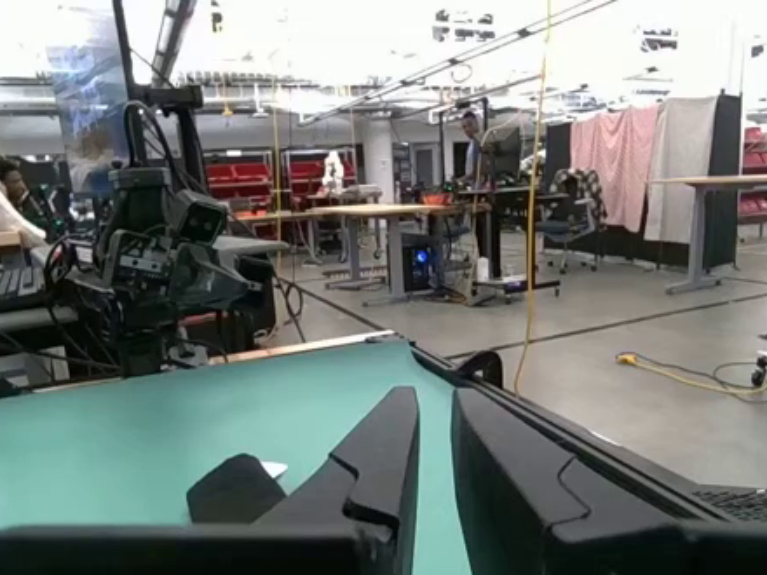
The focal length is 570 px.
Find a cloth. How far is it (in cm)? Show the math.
Location: (612, 136)
Edge pixels: (572, 159), (650, 168)
Span in the image = √((650 - 572)² + (168 - 159)²) = 79 px
True span ≈ 73.3 cm
Distance from the camera = focal length · true span / span in the image = 570 · 73.3 / 79 = 528.9 cm
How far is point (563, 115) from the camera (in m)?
5.542
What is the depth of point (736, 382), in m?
2.813
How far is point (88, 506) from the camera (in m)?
0.466
